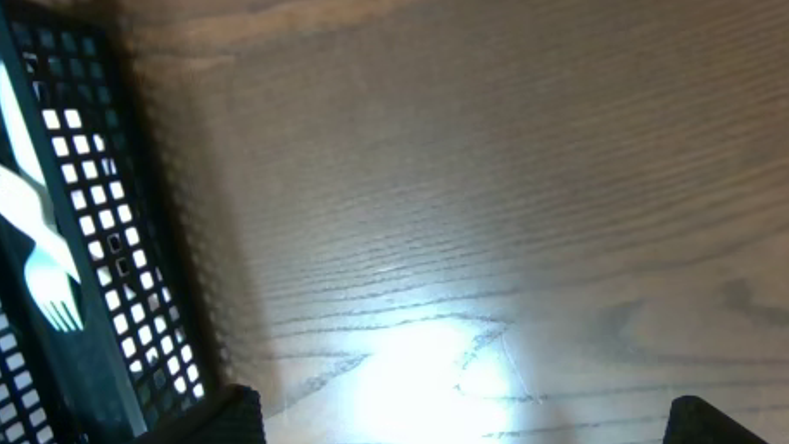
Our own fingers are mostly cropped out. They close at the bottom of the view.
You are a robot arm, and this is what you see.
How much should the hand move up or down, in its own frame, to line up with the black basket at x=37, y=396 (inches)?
6.3 down

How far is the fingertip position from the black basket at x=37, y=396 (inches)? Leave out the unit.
14.0

